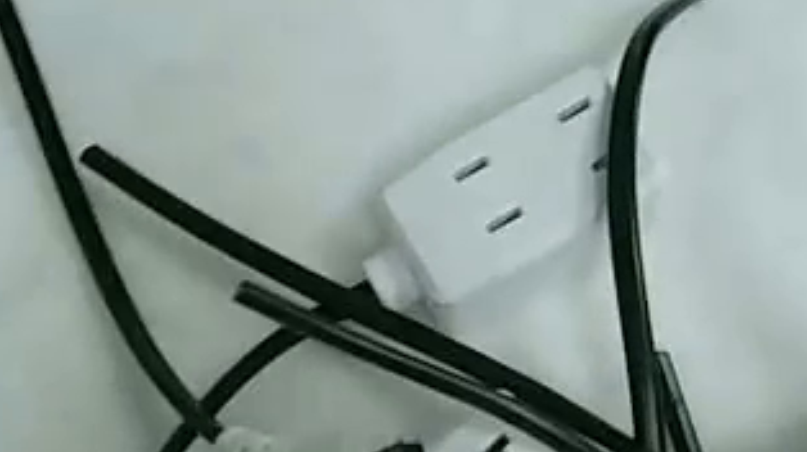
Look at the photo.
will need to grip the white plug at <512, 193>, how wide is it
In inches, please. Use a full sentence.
Measured across, the white plug at <512, 193> comes to 1.1 inches.
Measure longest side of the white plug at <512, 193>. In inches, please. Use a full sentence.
In real life, the white plug at <512, 193> is about 2.0 inches long.
